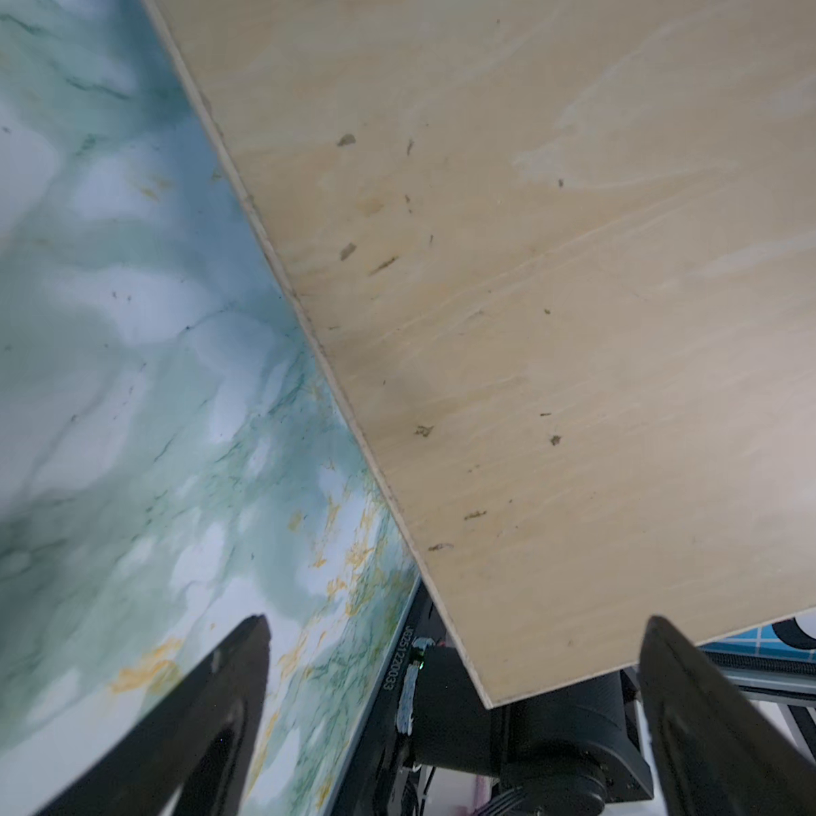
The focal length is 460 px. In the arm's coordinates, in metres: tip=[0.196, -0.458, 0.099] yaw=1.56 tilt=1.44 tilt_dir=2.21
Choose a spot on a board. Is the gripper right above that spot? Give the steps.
Board: pixel (653, 319)
Spot straight below the gripper: (133, 623)
Gap right in the picture ≈ 0.032 m
Gap up in the picture ≈ 0.072 m
Picture right, in the arm's axes = (cos(yaw), sin(yaw)) = (cos(1.56), sin(1.56)) = (0.011, 1.000)
Picture up, in the arm's axes = (-sin(yaw), cos(yaw)) = (-1.000, 0.011)
Move = gap right × picture right + gap up × picture up = 0.032 × (0.011, 1.000) + 0.072 × (-1.000, 0.011) = (-0.072, 0.033) m
Goal = tip + move = (0.196, -0.458) + (-0.072, 0.033) = (0.124, -0.425) m
Length of the move = √((-0.072)² + 0.033²) = 0.079 m
Lined up (within 0.02 m)? 0.079 ≥ 0.02, so no
